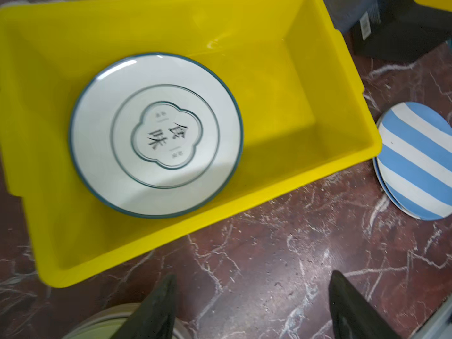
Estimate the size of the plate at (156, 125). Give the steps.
Actual size ≈ 19.9 cm
Edge pixels: (156, 53), (156, 218)
Size in the image = 218 − 53 = 165 px
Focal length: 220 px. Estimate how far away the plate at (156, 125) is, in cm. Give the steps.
Depth = focal length × actual size / size in the image = 220 × 19.9 / 165 = 26.5 cm
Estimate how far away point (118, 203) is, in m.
0.242
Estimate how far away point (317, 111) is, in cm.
35.4
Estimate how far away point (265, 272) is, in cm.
30.3
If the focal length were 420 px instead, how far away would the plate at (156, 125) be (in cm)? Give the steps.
Depth = focal length × actual size / size in the image = 420 × 19.9 / 165 = 50.7 cm
